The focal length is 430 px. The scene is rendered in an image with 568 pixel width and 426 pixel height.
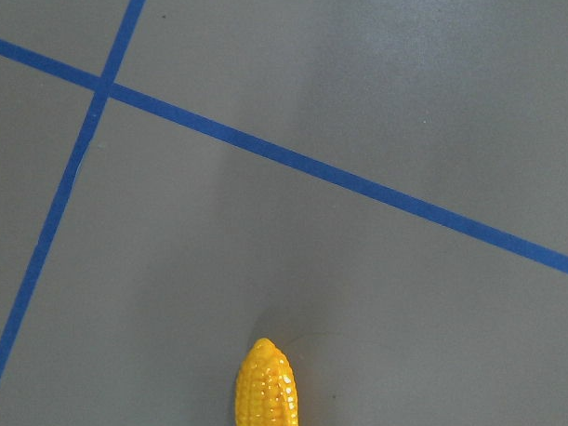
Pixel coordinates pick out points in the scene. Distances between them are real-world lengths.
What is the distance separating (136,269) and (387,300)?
16.6cm

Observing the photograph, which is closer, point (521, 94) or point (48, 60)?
point (521, 94)

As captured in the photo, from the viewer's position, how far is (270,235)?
0.917 feet

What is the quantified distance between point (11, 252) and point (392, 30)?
0.293 meters

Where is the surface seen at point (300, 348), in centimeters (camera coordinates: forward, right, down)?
(27.9, 1.1, 8.8)

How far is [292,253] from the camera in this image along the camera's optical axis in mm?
279

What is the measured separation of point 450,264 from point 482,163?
2.63 inches

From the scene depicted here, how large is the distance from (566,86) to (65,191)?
33.0cm

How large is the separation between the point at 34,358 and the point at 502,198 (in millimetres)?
327

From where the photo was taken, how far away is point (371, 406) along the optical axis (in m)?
0.277

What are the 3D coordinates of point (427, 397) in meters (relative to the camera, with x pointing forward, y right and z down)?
(0.275, 0.092, 0.118)

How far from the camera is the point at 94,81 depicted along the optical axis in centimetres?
28.6

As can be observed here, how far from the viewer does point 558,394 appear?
10.58 inches

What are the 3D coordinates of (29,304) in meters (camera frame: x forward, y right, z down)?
(0.292, -0.174, 0.062)

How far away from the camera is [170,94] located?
0.283 meters

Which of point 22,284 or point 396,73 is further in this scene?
point 22,284

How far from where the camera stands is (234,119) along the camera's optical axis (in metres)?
0.280

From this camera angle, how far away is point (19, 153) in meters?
0.291

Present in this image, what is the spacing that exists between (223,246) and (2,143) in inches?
6.61

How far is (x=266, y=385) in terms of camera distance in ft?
0.816
